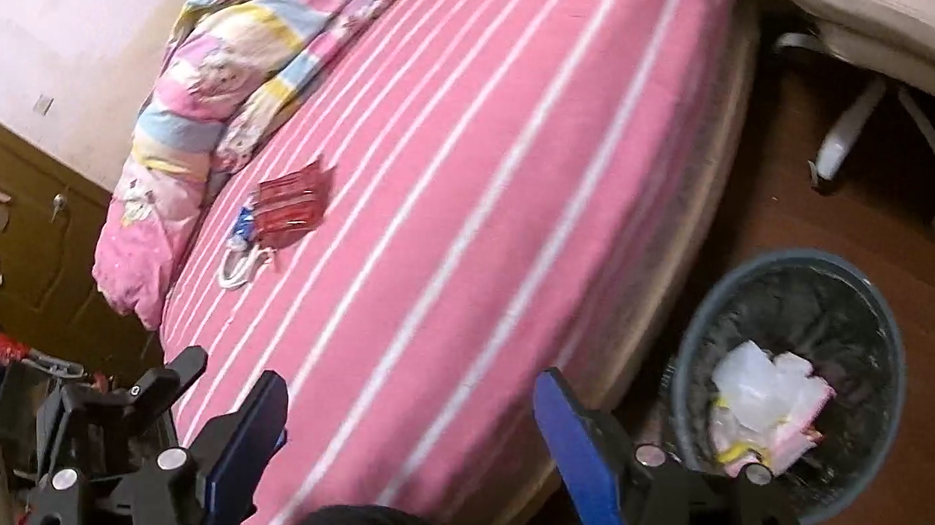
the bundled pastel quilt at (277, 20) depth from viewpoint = 652 millimeters.
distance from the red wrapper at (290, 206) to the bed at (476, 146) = 244 millimeters.
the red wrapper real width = 108 millimeters.
